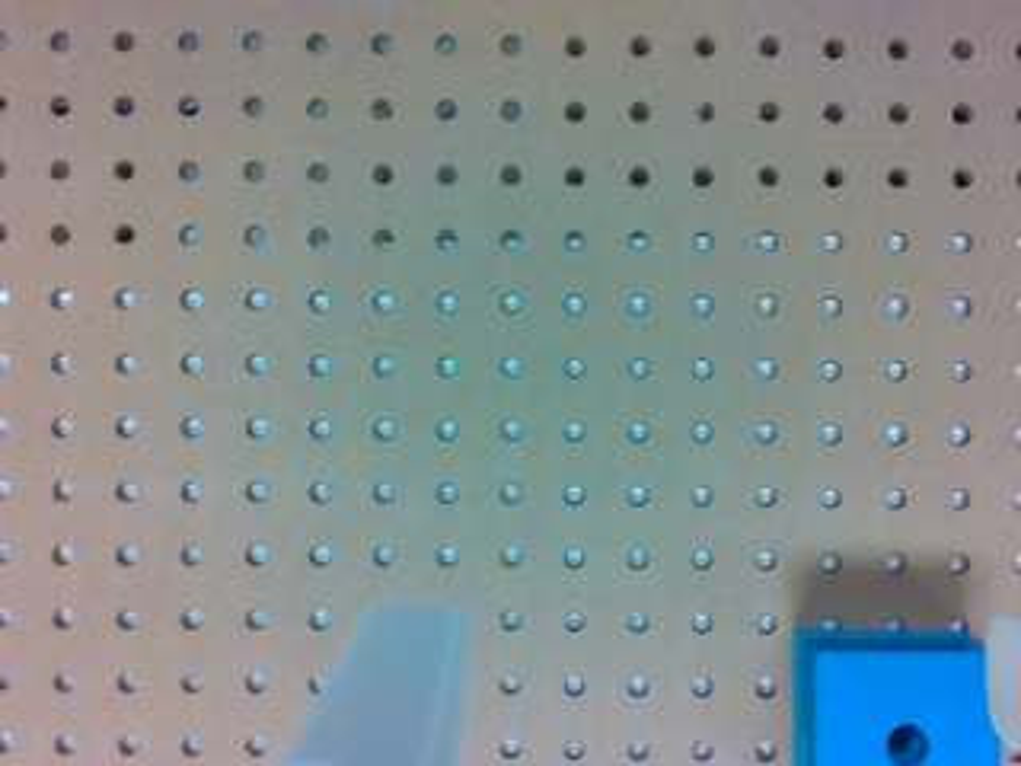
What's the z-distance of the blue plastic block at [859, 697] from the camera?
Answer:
36.0 centimetres
